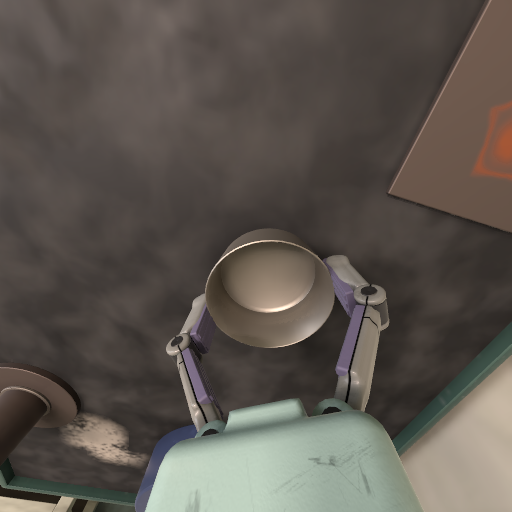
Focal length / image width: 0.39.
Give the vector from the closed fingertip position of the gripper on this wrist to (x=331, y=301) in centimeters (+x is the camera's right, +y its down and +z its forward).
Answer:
(3.4, 0.3, -0.7)

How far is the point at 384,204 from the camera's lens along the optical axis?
13.6cm

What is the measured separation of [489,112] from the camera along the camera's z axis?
0.11 metres

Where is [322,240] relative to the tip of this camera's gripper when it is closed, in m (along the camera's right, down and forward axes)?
(0.037, -0.033, 0.019)

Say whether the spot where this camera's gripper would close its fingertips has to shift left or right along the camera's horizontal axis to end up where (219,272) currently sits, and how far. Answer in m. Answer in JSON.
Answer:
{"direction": "left", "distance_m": 0.032}

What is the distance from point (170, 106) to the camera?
116 mm

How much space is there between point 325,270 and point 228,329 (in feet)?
0.23

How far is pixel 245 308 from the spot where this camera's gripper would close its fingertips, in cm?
3.8

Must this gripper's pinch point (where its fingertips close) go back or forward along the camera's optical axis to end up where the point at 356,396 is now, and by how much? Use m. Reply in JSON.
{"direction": "back", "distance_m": 0.066}

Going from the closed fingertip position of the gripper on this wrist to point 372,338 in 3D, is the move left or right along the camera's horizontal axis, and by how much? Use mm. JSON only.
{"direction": "right", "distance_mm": 32}

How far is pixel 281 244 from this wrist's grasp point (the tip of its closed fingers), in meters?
0.03

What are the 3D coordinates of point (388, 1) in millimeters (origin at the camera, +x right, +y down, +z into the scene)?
(60, -116, 98)

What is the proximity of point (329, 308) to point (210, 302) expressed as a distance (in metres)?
0.07

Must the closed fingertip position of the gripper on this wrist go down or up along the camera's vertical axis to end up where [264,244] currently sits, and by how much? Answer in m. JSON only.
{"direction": "up", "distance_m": 0.030}

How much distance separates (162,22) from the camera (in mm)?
102

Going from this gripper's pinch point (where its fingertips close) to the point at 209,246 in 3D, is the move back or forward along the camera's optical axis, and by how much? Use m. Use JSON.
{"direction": "forward", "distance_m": 0.022}

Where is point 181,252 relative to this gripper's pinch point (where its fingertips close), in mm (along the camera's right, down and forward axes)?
(-61, -25, 25)

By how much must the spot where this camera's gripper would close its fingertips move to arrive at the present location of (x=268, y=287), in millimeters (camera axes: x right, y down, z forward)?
(1, 0, 25)

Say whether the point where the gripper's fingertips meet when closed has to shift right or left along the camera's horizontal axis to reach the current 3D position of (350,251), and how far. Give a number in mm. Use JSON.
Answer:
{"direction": "right", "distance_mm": 58}

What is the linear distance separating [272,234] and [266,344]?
0.231ft
